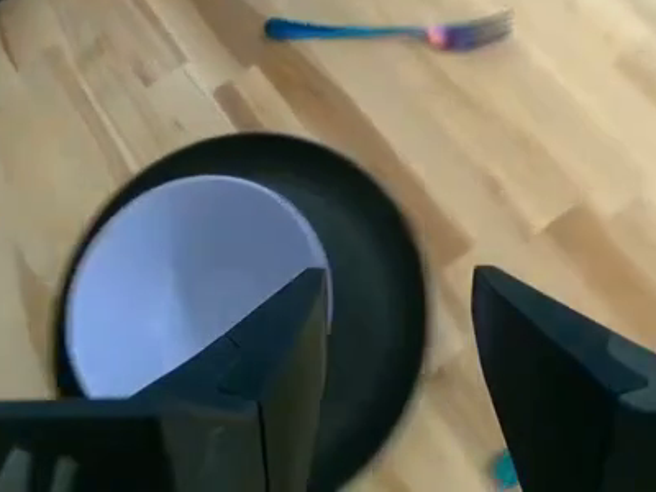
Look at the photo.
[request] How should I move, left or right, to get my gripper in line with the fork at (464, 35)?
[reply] Right
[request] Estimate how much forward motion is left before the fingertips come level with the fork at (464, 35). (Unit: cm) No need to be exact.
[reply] 35 cm
